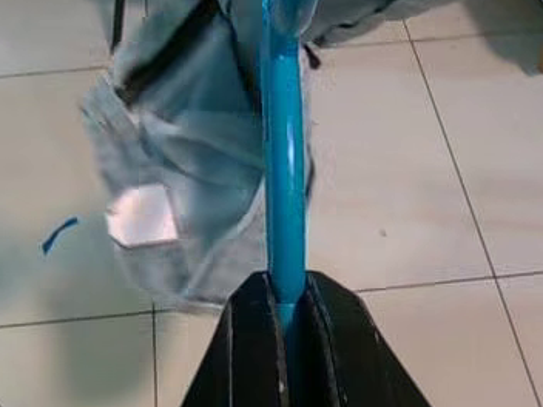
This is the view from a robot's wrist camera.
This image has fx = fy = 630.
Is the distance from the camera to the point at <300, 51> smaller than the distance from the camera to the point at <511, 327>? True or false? true
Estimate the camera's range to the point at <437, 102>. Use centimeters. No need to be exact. 116cm
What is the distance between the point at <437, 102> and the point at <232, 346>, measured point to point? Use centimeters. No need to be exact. 114cm
